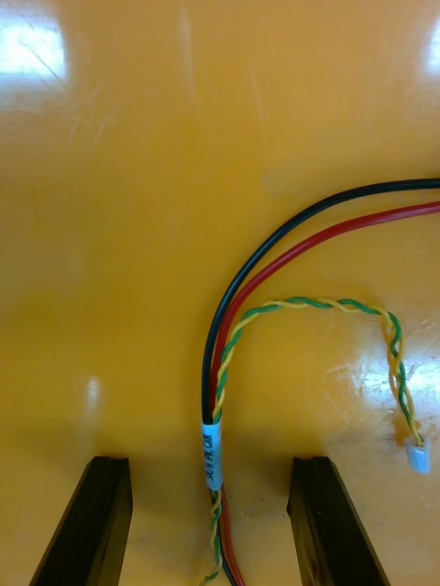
**Which has the larger depth value, the white sleeve at pixel (211, 449) or the spot at (349, 198)?**
white sleeve at pixel (211, 449)

**How far off is the spot at (164, 240) from whoever took this picture, in millimeters?**
74

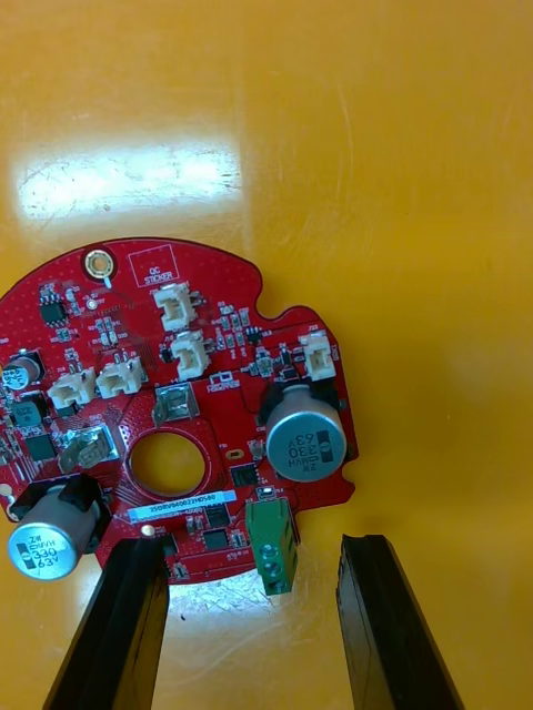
**How far off is the spot at (338, 377) from whoever took this picture, in millimeters?**
101

